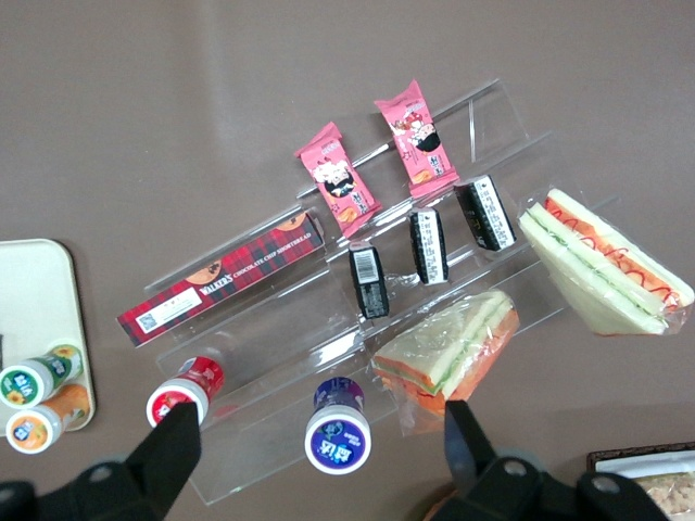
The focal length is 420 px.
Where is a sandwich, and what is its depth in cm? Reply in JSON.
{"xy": [621, 292], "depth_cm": 32.7}
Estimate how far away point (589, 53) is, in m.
0.53
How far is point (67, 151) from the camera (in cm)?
53.5
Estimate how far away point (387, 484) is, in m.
0.60
